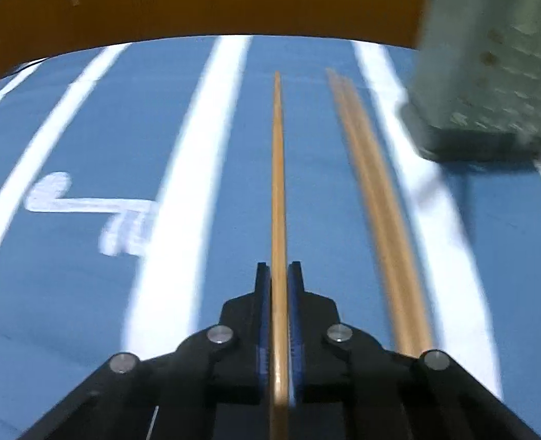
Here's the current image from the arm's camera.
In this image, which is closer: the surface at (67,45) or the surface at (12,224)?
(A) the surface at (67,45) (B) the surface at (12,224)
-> (B)
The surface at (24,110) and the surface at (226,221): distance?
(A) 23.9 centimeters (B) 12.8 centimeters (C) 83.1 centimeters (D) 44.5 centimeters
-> (A)
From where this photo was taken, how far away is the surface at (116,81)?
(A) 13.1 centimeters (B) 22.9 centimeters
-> (B)
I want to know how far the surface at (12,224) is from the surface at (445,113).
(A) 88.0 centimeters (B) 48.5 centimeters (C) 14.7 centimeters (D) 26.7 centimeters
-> (D)
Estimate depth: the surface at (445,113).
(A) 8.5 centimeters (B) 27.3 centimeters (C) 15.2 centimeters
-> (C)
